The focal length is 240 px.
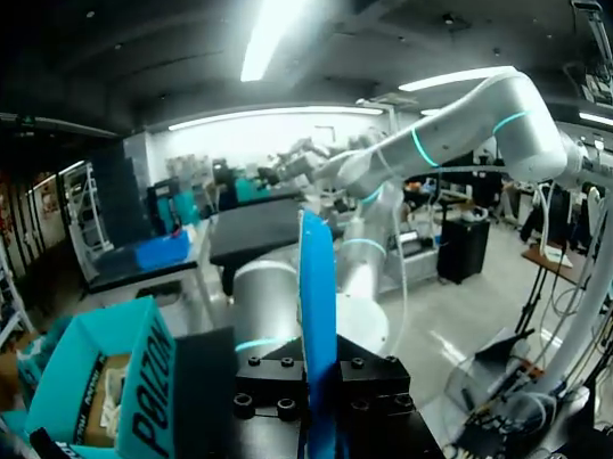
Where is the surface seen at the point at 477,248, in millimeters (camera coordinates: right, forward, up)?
(1579, 1818, -145)

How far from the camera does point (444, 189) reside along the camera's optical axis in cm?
195.0

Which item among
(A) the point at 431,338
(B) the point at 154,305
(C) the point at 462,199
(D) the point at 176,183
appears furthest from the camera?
(C) the point at 462,199

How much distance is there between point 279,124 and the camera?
4967 millimetres

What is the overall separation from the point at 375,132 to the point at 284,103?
421.5 cm

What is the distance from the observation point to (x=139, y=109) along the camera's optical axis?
3.836 meters

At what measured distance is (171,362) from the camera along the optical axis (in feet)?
1.404

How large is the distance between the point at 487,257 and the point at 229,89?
213.70 inches

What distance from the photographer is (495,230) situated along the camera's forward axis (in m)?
2.944

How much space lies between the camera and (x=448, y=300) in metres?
1.655

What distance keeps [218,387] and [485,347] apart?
1.001 m

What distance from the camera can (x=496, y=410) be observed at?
0.517m

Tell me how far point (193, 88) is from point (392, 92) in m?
4.141

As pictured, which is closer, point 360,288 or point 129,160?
point 360,288

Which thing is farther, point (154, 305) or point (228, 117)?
point (228, 117)

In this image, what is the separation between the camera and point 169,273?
1112 millimetres

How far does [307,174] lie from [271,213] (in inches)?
23.62

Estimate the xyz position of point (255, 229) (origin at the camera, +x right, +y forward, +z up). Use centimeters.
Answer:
(-31.4, 147.8, 0.3)

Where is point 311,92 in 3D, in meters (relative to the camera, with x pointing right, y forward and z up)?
(0.069, 4.682, 3.007)

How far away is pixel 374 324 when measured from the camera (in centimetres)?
29.0

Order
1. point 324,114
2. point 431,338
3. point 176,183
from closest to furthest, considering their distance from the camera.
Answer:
point 431,338
point 176,183
point 324,114

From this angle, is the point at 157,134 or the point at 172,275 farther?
the point at 157,134

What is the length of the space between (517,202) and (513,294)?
8.229ft
